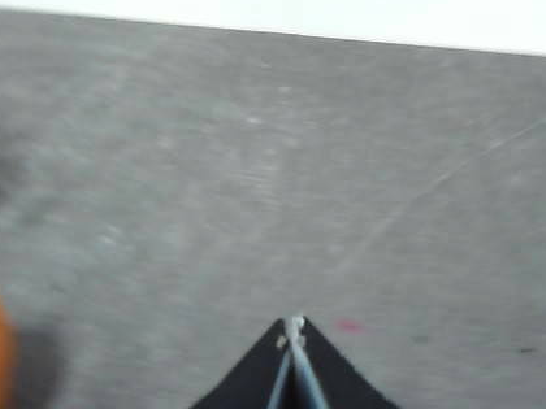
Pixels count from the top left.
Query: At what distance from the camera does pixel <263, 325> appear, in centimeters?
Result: roughly 30.3 cm
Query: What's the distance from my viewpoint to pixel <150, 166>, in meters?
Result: roughly 0.444 m
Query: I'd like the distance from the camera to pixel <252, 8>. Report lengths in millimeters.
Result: roughly 754 mm
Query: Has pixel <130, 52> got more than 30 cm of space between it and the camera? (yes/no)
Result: yes
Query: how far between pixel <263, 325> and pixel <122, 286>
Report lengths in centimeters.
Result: roughly 8.4 cm
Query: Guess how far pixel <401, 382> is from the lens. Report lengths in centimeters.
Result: roughly 27.2 cm
